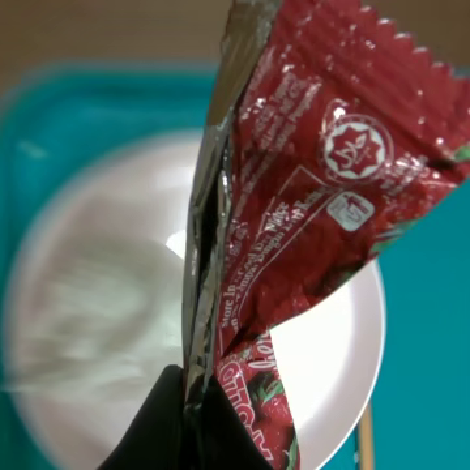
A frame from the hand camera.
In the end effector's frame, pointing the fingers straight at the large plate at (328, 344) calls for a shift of 7 cm to the right and 8 cm down.
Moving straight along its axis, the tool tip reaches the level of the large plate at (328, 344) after 11 cm.
